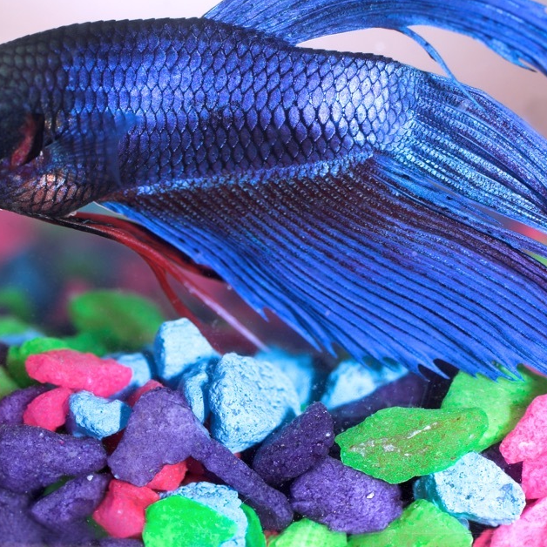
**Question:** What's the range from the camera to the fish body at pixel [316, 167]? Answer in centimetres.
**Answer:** 8.4 cm

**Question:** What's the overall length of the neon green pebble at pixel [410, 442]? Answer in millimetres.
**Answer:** 11 mm

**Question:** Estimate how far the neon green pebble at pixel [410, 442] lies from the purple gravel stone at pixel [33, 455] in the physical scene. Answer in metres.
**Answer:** 0.027 m

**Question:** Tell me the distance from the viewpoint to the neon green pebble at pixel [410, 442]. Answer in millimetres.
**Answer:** 82 mm

